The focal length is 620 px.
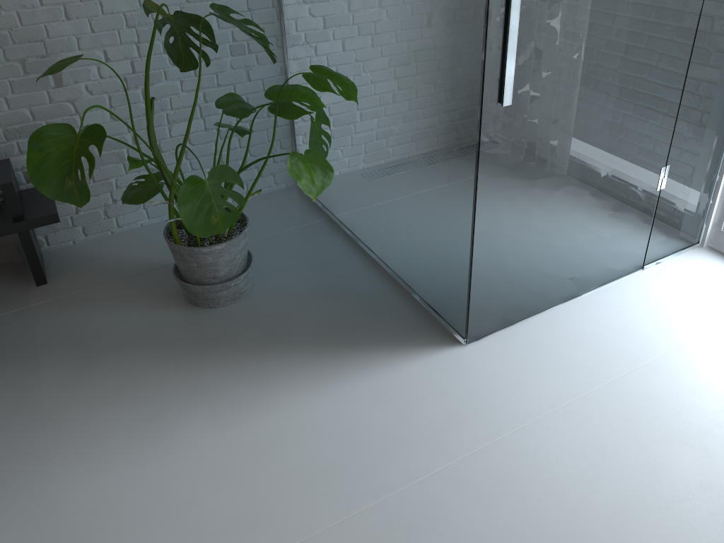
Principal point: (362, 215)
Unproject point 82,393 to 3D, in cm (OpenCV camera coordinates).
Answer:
(-87, 55, 195)

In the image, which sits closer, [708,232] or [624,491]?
[624,491]

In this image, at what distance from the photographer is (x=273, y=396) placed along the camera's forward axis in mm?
1911

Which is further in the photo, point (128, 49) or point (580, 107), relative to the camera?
point (128, 49)

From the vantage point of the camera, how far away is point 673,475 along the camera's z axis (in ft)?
5.32

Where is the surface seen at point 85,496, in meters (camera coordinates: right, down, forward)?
(-0.72, 0.73, 1.63)

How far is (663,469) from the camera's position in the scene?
1.64m

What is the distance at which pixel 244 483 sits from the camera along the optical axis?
165cm

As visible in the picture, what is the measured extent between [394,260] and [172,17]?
117 cm

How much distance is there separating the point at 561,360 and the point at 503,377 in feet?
0.68

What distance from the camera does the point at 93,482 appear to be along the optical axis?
1.66 m

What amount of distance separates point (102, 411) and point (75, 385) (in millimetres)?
168

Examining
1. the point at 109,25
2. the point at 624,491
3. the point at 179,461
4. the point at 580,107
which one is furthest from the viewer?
the point at 109,25

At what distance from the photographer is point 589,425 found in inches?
69.8

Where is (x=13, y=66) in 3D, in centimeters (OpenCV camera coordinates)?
(-130, -56, 233)

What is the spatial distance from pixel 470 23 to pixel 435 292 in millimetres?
945

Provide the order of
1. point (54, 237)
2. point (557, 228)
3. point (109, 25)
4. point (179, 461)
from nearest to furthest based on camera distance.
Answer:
point (179, 461) < point (557, 228) < point (109, 25) < point (54, 237)

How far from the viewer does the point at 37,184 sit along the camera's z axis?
1.66 meters

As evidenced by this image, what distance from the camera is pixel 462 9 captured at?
1.63 metres

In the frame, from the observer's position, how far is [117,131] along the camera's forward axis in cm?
262

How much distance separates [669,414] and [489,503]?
626 mm

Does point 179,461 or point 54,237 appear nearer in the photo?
point 179,461

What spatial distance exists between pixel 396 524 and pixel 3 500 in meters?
1.02
